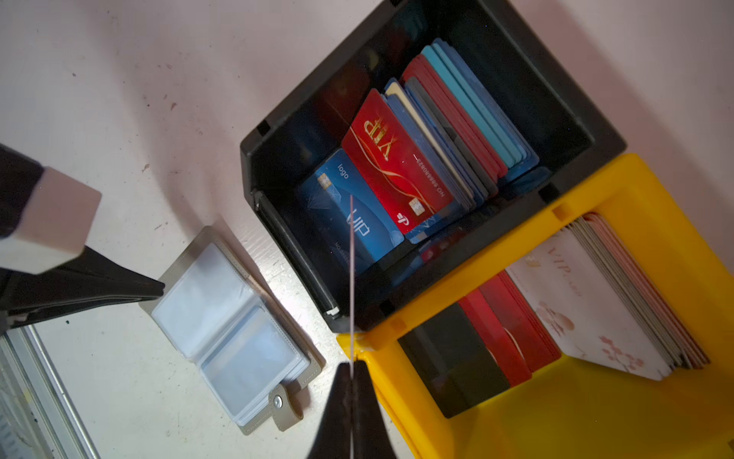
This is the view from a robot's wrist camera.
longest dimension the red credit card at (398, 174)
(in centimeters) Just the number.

8.4

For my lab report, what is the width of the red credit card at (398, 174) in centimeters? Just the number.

4.5

